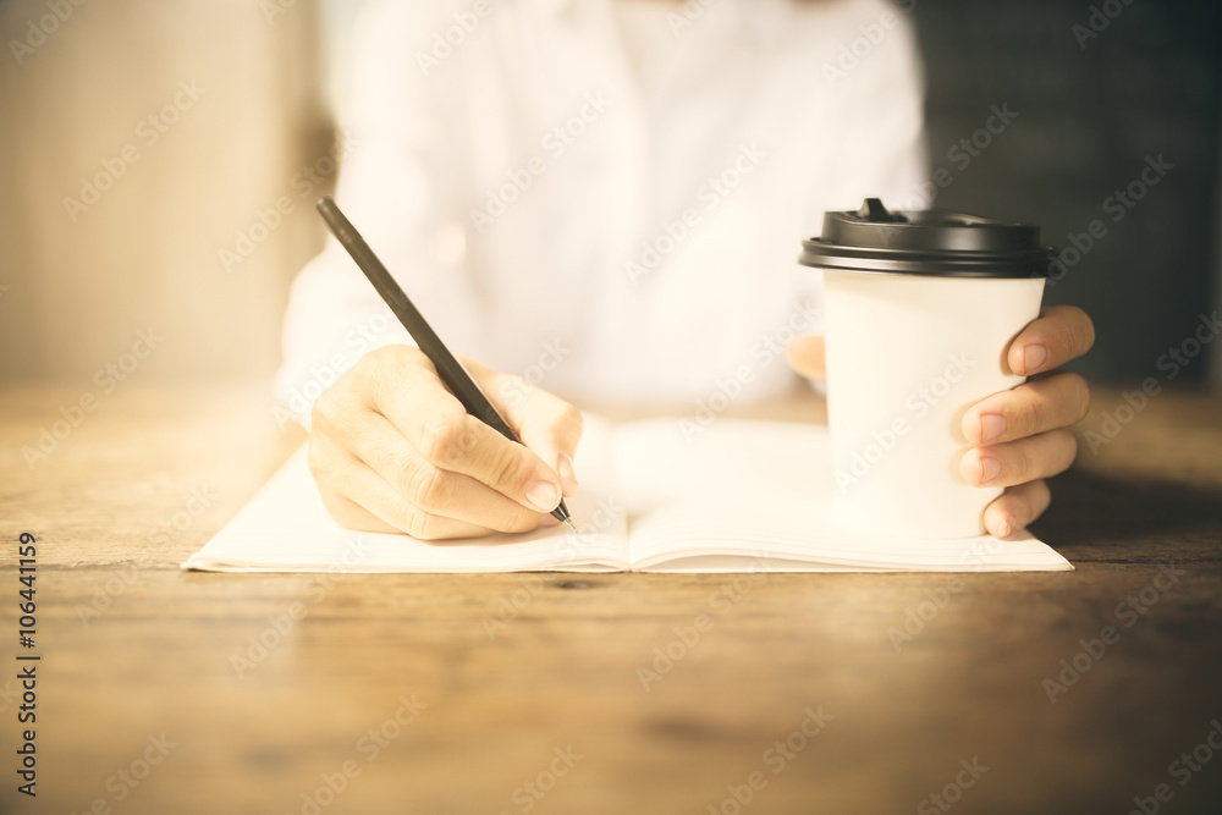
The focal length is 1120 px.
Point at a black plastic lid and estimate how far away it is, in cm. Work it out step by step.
Position in the image: (928, 244)
Edges: (803, 242), (1052, 252)
Size in pixels = √((1052 - 803)² + (252 - 242)²) = 249 px
Actual size ≈ 8.3 cm
Distance from the camera = focal length × actual size / size in pixels = 1120 × 8.3 / 249 = 37.3 cm
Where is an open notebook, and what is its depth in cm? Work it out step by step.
Position in the image: (628, 516)
Edges: (182, 565), (1056, 552)
Size in pixels = √((1056 - 182)² + (565 - 552)²) = 874 px
Actual size ≈ 31.7 cm
Distance from the camera = focal length × actual size / size in pixels = 1120 × 31.7 / 874 = 40.6 cm
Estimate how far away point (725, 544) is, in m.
0.38
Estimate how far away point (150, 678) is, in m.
0.32
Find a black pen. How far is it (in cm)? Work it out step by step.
Position in the image: (420, 332)
Edges: (320, 201), (574, 530)
Size in pixels = √((574 - 320)² + (530 - 201)²) = 416 px
Actual size ≈ 15.3 cm
Distance from the camera = focal length × actual size / size in pixels = 1120 × 15.3 / 416 = 41.2 cm
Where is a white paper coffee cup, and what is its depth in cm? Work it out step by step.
Position in the image: (917, 358)
Edges: (895, 534), (936, 211)
Size in pixels = √((936 - 895)² + (534 - 211)²) = 326 px
Actual size ≈ 11.2 cm
Distance from the camera = focal length × actual size / size in pixels = 1120 × 11.2 / 326 = 38.5 cm
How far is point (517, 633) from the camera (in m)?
0.34
